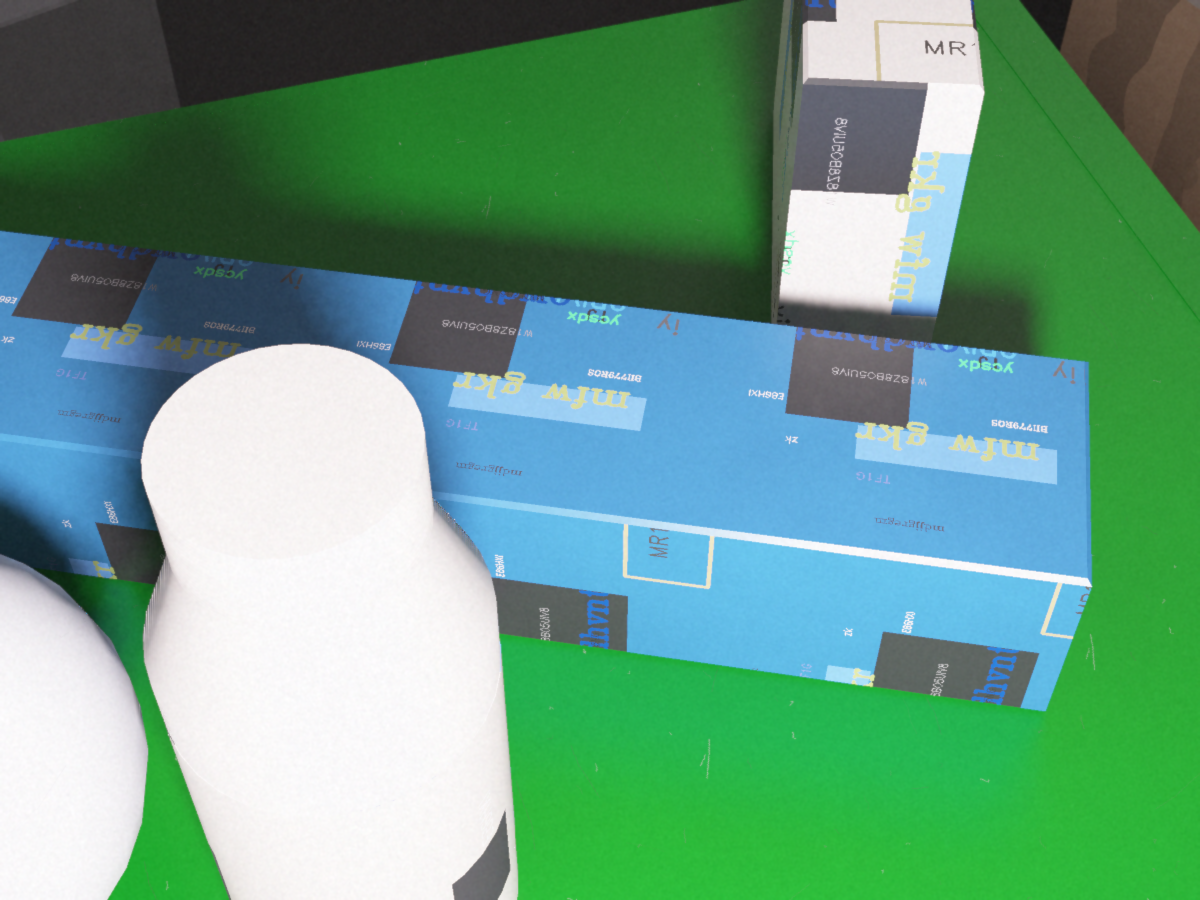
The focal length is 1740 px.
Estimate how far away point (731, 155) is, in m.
0.375
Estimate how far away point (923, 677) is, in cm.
28.3
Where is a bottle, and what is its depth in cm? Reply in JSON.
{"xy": [325, 638], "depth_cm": 18.8}
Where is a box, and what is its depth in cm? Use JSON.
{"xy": [870, 160], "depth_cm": 29.0}
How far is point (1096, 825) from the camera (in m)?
0.272
